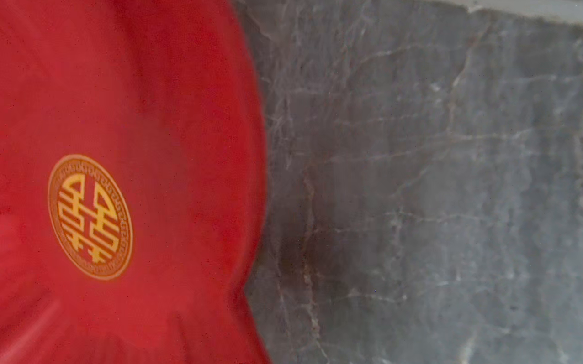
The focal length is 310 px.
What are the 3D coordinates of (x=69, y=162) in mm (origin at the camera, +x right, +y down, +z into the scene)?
(-103, -8, 136)

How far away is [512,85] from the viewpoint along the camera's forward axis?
88mm

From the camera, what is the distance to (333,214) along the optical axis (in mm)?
108

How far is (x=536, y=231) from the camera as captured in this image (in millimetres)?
88

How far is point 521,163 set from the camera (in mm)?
88

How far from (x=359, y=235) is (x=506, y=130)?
0.161 ft

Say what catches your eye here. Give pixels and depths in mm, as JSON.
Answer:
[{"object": "tilted red dish", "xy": [40, 120], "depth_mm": 137}]

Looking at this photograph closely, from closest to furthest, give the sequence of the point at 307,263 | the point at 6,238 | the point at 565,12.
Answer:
the point at 565,12 < the point at 307,263 < the point at 6,238

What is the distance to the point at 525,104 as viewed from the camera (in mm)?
87

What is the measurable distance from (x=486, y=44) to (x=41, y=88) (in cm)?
16.9

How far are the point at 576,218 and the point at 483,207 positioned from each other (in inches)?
0.80

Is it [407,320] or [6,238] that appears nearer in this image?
[407,320]

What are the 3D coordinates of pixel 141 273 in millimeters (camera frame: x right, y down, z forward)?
(-70, 40, 135)

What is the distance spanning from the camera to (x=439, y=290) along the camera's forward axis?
9.8 centimetres

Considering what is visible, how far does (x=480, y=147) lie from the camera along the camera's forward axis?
0.091m

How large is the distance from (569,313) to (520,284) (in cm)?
1.3

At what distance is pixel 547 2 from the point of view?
84mm

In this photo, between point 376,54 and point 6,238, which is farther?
point 6,238
